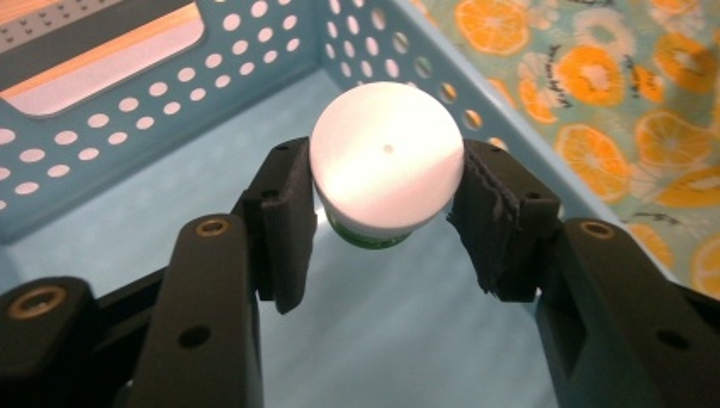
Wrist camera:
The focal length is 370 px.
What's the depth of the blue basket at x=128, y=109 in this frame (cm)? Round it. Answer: The blue basket at x=128, y=109 sits about 17 centimetres away.
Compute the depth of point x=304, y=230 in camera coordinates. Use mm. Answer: The depth is 94 millimetres.
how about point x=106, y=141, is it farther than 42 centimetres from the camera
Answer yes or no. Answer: no
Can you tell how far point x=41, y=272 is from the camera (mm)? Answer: I'd estimate 177 millimetres.
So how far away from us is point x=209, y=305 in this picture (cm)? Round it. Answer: Close to 6 centimetres.
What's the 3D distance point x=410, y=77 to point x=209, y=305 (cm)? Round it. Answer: Straight line: 14 centimetres.
